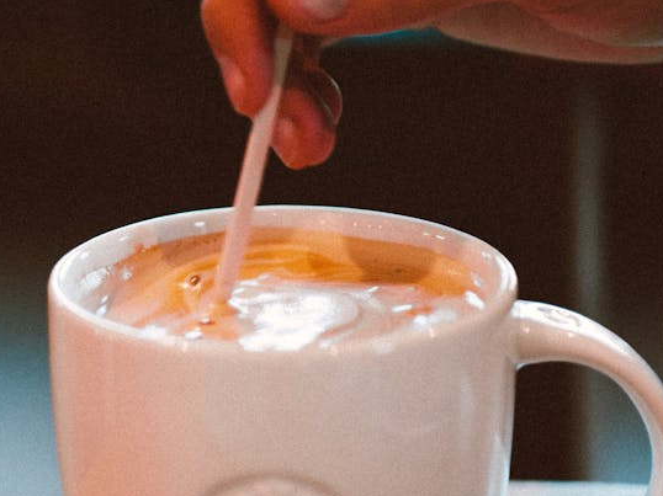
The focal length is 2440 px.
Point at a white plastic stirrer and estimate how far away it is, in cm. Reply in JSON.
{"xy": [260, 132], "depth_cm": 47.7}
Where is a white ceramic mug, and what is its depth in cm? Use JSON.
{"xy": [316, 495], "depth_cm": 44.4}
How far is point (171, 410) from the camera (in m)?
0.441
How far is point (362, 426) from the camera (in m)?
0.441
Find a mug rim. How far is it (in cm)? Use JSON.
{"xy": [272, 214], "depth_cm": 51.3}
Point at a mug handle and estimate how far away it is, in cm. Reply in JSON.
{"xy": [661, 488], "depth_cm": 48.1}
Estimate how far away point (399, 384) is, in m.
0.442
